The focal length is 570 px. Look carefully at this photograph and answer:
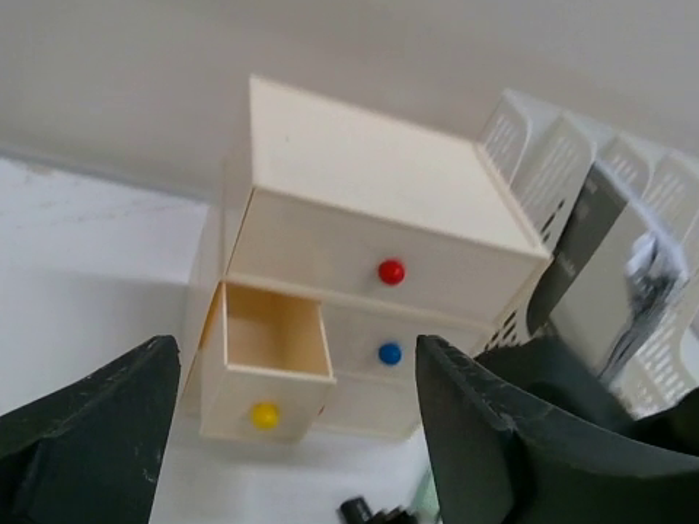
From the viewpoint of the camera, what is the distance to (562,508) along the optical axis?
6.1 cm

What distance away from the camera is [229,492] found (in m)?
0.444

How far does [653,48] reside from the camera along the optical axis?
0.728 m

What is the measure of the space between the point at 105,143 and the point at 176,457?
42.5cm

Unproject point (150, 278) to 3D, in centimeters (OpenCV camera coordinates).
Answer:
(-21.1, 1.8, 59.2)

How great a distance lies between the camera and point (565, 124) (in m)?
0.637

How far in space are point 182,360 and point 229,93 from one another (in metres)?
0.335

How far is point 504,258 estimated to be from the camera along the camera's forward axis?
1.379 ft

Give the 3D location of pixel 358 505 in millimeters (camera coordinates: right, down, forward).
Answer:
(8, 204, 469)

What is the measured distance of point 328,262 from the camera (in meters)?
0.397

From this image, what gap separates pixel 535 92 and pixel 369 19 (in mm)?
238

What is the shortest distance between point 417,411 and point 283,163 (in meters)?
0.275

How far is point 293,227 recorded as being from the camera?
14.69 inches

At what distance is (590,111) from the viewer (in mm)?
770

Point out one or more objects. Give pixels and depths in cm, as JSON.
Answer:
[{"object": "yellow knob", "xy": [265, 415], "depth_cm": 36.6}]

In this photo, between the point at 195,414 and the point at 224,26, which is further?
the point at 224,26

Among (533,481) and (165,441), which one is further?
(165,441)

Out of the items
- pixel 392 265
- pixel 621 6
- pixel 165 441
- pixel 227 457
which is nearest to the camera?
pixel 165 441
